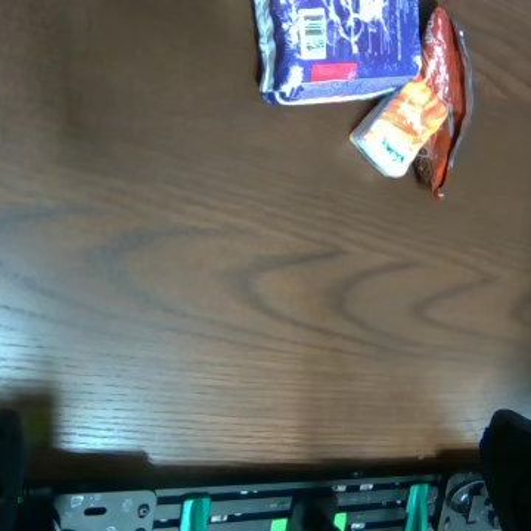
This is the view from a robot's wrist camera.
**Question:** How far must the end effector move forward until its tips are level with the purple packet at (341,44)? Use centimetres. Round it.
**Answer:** 31

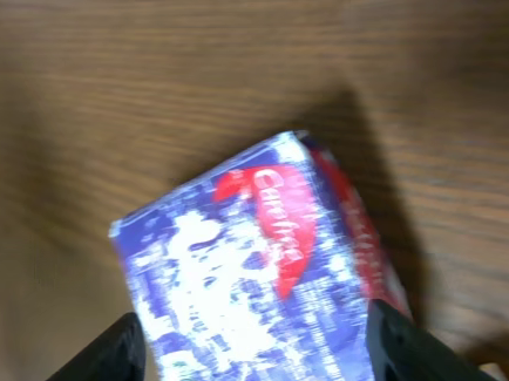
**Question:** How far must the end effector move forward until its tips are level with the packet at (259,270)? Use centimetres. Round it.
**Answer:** 4

